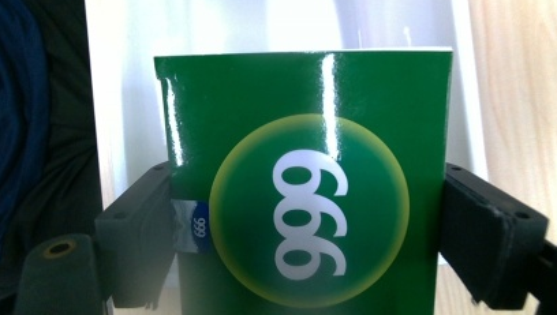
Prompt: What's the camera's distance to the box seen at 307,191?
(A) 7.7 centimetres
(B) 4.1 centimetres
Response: A

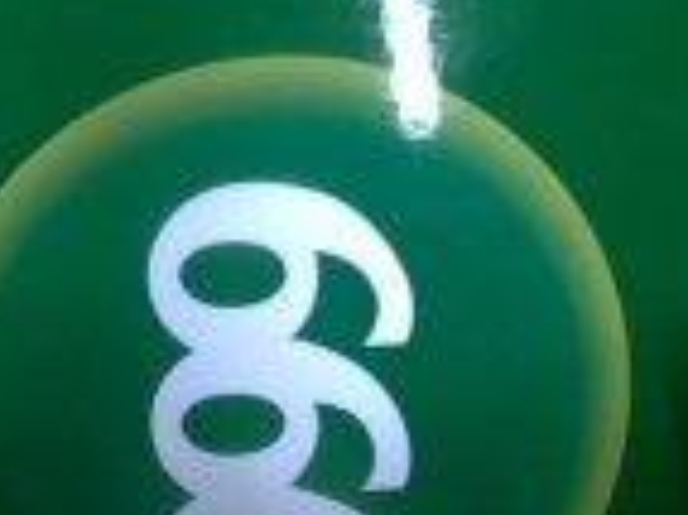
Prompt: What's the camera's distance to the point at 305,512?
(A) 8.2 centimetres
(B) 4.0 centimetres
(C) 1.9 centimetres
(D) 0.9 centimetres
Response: A

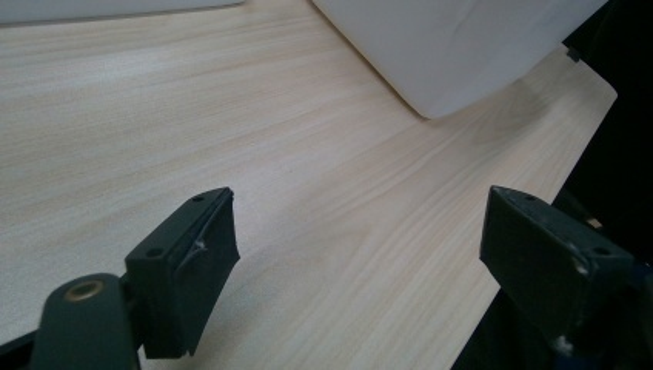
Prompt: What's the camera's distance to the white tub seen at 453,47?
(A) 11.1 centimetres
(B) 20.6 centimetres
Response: B

